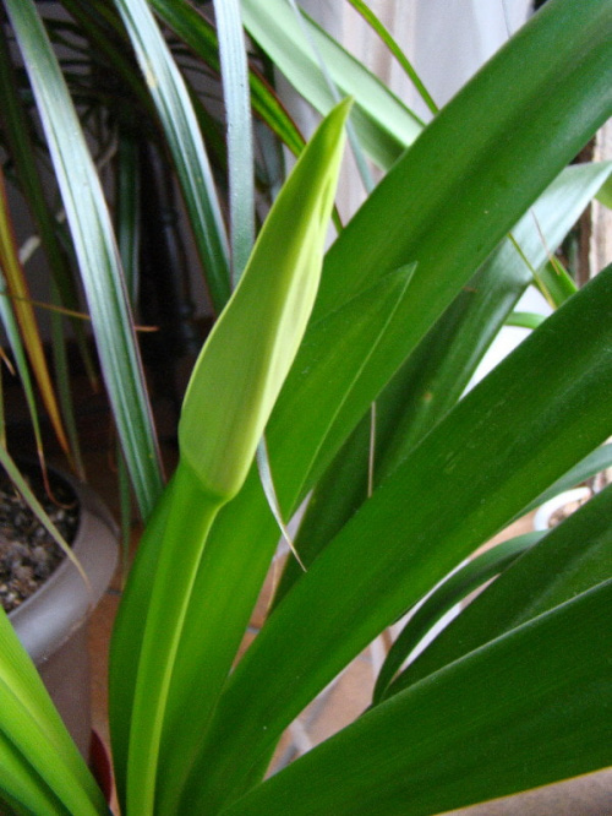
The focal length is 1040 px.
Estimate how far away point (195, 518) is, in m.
0.356
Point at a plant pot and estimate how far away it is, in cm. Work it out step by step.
Pixel: (71, 615)
Edge pixels: (83, 755), (86, 485)
Size in pixels = √((86 − 83)² + (755 − 485)²) = 270 px
True size ≈ 15.0 cm
Depth = focal length × true size ÷ size in pixels = 1040 × 15.0 ÷ 270 = 57.8 cm
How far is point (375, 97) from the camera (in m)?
0.494
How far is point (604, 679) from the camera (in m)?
0.335
